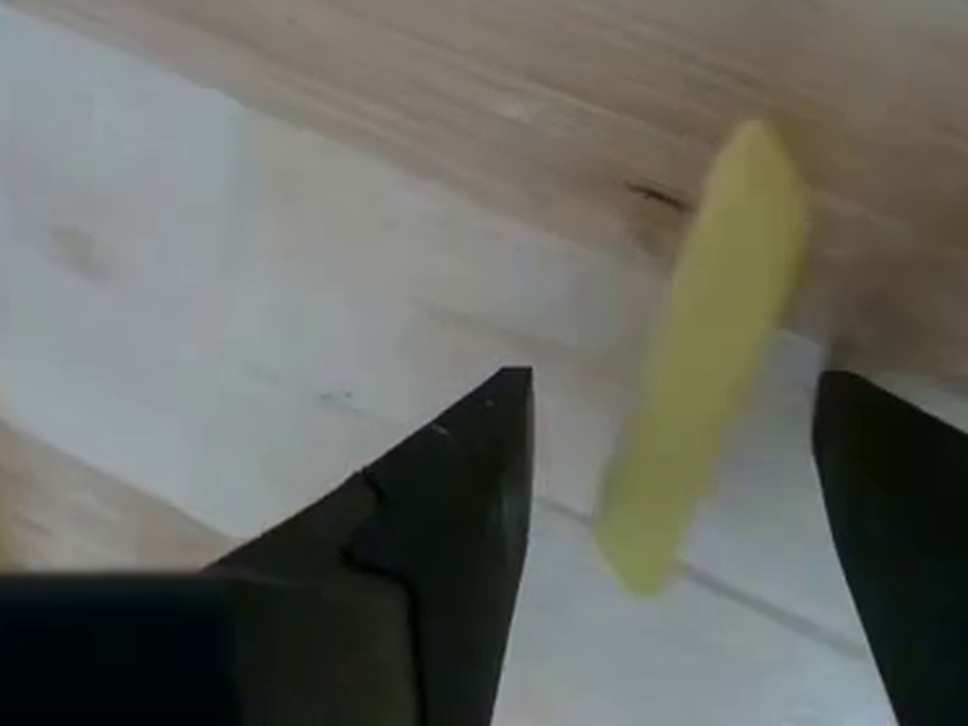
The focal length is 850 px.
The small yellow stick near (705,351) lies at roughly 113 mm from the camera.
The true width of the small yellow stick near (705,351) is 15 mm.
